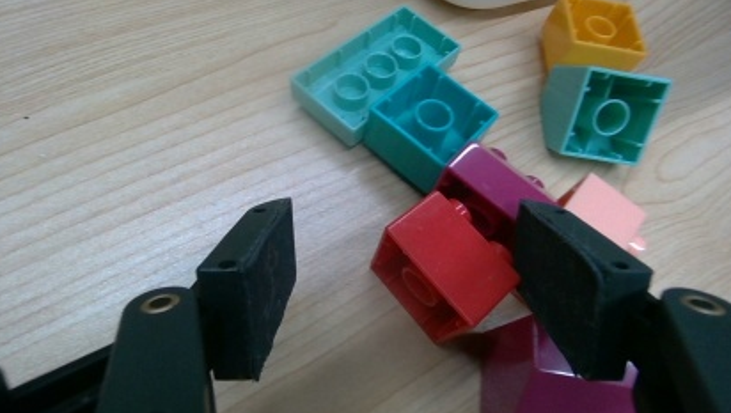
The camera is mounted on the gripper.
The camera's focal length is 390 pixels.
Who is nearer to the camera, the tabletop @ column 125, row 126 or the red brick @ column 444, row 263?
The red brick.
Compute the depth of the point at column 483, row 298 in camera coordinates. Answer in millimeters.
93 millimeters.
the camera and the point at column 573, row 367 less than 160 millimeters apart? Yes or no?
Yes.
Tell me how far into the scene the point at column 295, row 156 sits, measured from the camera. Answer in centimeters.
13.9 centimeters.
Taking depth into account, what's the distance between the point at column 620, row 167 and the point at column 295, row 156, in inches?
5.1 inches.
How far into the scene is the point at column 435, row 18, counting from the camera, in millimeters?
181 millimeters.
